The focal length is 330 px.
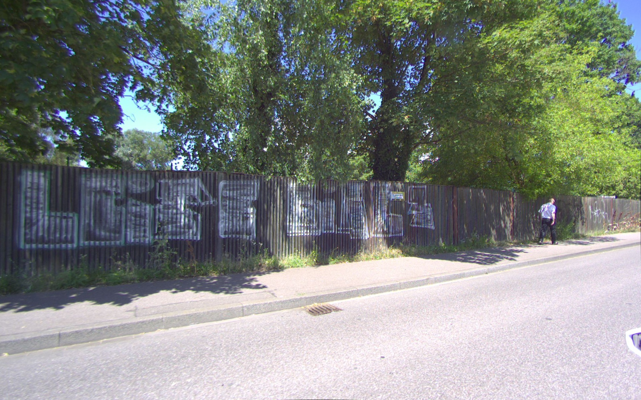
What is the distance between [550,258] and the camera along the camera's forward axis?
32.1 ft

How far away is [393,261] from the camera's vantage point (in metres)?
8.11

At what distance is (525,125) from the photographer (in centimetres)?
930

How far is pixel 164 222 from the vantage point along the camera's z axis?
640 centimetres

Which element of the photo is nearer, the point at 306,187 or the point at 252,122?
the point at 252,122

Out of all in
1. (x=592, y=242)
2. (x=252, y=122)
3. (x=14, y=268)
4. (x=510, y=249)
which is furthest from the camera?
(x=592, y=242)

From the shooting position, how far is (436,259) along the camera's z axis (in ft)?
27.4

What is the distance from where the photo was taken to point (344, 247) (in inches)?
338

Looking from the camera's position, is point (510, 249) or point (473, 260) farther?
point (510, 249)

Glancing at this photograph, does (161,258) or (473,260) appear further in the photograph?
(473,260)

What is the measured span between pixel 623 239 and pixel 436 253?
37.0 ft

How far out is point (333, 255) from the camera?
824 cm

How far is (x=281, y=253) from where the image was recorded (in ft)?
24.5

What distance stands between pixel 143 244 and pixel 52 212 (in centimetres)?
152

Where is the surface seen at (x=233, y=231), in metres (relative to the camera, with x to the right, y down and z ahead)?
(-1.97, 0.61, 7.25)

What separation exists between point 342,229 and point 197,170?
3839 mm

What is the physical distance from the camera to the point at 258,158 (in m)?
7.99

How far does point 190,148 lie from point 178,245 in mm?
2412

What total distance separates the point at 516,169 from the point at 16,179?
16476 mm

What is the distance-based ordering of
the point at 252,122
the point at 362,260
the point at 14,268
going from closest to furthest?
the point at 14,268 < the point at 252,122 < the point at 362,260

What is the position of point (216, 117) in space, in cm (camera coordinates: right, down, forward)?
(-259, -200, 802)

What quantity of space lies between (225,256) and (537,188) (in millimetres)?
13344

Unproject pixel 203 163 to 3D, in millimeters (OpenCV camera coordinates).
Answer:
(-2802, -886, 7739)
